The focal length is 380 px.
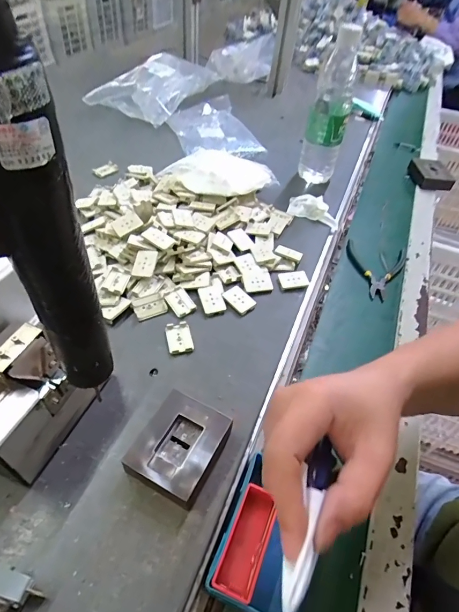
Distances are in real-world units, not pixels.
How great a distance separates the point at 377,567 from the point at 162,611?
18.4cm

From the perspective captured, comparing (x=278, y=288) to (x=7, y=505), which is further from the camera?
(x=278, y=288)

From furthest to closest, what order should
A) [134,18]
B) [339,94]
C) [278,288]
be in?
[134,18] → [339,94] → [278,288]

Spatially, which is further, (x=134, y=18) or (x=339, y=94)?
(x=134, y=18)

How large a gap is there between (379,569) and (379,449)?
0.648ft

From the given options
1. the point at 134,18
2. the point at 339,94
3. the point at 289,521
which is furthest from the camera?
the point at 134,18

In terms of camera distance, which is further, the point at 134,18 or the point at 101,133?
the point at 134,18

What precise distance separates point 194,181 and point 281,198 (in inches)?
5.68

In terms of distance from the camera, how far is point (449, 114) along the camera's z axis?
61.95 inches

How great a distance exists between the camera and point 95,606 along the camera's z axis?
27.2 centimetres

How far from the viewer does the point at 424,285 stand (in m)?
0.574

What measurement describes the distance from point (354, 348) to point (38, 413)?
1.182 ft

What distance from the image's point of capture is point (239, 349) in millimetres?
434

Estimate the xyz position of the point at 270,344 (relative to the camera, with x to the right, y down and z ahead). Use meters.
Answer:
(0.048, 0.046, 0.444)

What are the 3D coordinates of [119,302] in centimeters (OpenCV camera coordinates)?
(-13.0, -0.4, 44.6)

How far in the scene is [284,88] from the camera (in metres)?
0.916

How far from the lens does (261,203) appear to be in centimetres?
60.3

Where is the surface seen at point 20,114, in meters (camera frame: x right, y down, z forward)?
(-0.075, -0.068, 0.135)

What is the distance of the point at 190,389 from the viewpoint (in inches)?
15.47

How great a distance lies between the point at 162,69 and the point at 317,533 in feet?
2.775

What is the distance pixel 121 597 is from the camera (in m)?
0.277

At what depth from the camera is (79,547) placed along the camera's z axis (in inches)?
11.61

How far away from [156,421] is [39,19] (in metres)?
2.177
